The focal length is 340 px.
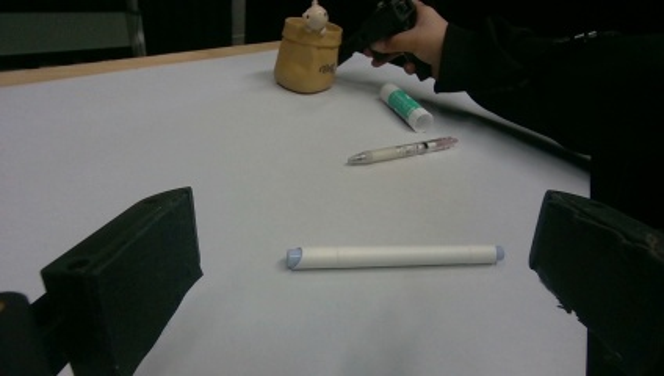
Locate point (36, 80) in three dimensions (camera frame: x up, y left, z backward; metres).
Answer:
(0.124, 0.339, -0.387)

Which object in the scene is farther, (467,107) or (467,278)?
(467,107)

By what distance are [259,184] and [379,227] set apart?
0.321ft

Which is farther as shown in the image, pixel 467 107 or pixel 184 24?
pixel 184 24

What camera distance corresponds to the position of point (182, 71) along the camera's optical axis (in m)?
0.431

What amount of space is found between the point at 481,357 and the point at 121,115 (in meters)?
0.346

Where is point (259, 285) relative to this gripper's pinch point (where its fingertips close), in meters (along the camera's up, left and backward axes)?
(-0.046, 0.050, -0.074)

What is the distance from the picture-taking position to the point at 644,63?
1.041 ft

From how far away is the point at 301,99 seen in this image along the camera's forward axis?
42.1 cm

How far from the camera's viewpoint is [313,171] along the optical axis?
0.292m

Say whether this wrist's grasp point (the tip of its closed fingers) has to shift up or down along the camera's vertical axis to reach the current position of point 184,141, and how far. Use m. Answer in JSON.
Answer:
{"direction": "up", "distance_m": 0.048}

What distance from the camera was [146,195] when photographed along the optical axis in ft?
0.755

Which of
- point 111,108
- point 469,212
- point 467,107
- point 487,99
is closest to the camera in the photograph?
point 469,212

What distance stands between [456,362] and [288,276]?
0.098 metres

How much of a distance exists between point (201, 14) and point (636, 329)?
271.5 cm

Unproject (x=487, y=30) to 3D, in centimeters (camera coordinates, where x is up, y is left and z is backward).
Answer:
(18.0, -17.7, -38.5)

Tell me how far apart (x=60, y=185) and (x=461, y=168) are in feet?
1.093

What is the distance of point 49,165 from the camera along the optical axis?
0.239 metres

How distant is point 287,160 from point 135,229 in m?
0.235

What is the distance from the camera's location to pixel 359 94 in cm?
47.0

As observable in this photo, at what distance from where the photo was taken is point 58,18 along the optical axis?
1375 millimetres

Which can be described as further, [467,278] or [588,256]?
[467,278]

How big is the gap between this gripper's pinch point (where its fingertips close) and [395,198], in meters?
0.172

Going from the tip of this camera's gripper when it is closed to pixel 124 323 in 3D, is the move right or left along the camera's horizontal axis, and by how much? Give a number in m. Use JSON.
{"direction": "left", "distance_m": 0.048}

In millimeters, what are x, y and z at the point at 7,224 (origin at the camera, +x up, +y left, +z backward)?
(-20, 184, -191)

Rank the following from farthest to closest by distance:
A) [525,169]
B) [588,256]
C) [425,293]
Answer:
[525,169] → [425,293] → [588,256]

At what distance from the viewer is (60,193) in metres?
0.218
